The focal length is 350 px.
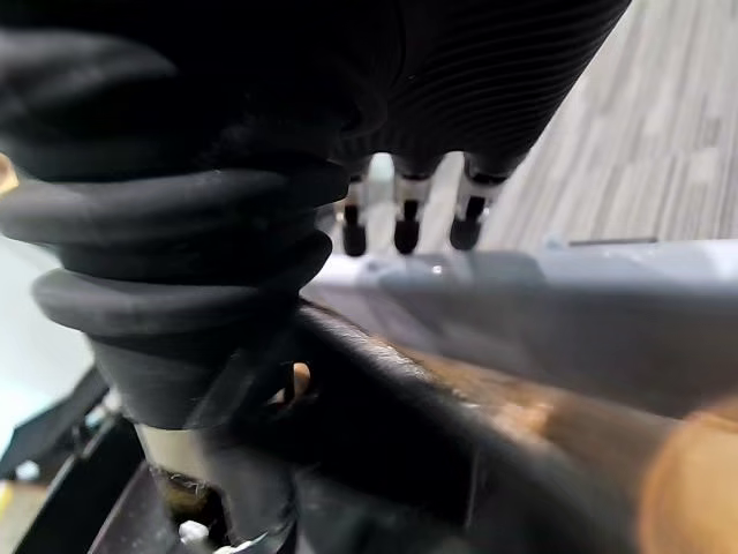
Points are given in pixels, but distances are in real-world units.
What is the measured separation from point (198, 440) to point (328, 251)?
0.147ft

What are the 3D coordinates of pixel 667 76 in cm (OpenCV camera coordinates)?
(70.5, -49.1, 78.8)

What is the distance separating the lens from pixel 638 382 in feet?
0.448

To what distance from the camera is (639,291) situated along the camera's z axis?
0.123m

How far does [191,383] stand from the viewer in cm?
6.3

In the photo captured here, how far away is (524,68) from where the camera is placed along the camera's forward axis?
0.062 meters

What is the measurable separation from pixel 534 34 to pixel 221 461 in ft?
0.304

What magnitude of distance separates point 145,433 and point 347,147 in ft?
0.243

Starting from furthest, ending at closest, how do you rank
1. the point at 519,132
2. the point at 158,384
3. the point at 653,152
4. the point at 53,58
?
the point at 653,152 → the point at 519,132 → the point at 158,384 → the point at 53,58

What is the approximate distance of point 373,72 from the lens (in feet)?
0.179

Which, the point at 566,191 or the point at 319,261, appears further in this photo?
the point at 566,191

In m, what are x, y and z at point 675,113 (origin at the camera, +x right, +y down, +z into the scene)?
(0.659, -0.370, 0.720)

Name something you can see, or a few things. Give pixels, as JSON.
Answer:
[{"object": "dark housing", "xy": [438, 439]}]

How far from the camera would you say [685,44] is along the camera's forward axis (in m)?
0.802

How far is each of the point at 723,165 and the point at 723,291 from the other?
739 millimetres

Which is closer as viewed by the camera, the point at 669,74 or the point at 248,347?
the point at 248,347

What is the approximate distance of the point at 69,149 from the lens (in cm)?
4.5

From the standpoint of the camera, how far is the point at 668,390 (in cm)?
13.0
